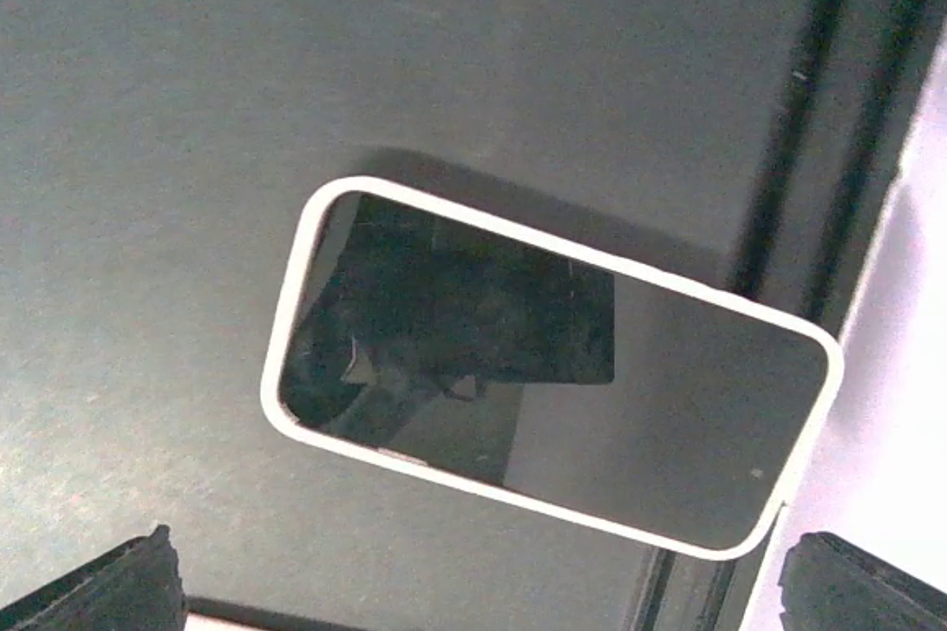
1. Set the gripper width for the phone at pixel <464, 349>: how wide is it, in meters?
I'd estimate 0.078 meters.
